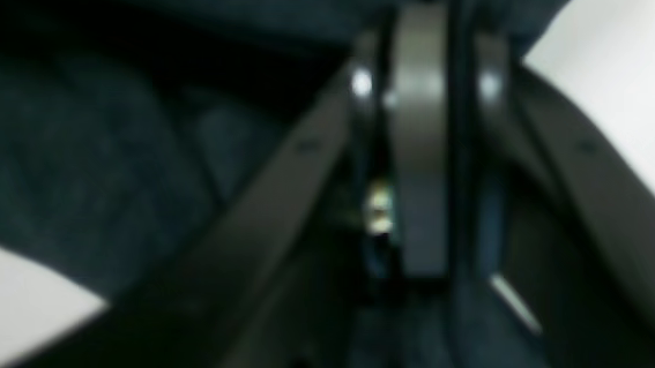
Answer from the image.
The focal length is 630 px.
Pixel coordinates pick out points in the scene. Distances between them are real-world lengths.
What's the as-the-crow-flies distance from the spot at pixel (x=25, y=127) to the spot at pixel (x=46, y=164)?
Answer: approximately 0.3 in
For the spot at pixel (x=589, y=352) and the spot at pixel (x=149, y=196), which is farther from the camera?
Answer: the spot at pixel (x=149, y=196)
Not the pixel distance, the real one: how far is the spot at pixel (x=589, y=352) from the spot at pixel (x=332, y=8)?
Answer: approximately 3.3 in
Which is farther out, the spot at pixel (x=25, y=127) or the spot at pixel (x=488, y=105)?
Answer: the spot at pixel (x=25, y=127)
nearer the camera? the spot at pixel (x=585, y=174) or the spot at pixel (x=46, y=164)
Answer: the spot at pixel (x=585, y=174)
